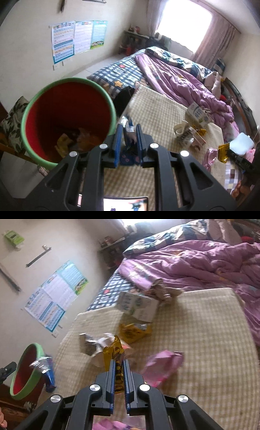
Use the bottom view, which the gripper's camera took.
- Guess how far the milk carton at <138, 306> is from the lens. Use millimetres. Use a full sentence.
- The distance between the lens and the milk carton at <138, 306> is 271mm.
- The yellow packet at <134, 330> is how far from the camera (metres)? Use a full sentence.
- The depth of the yellow packet at <134, 330> is 0.257m.
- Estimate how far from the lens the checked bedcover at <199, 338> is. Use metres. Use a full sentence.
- In camera coordinates, the checked bedcover at <199, 338> has a depth of 0.213m.
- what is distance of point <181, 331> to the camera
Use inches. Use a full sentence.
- The distance between the lens and point <181, 331> is 9.4in.
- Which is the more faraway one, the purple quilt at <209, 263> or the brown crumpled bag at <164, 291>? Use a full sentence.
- In this photo, of the purple quilt at <209, 263> and the brown crumpled bag at <164, 291>, the more distant one is the purple quilt.
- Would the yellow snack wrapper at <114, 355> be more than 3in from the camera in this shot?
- Yes.
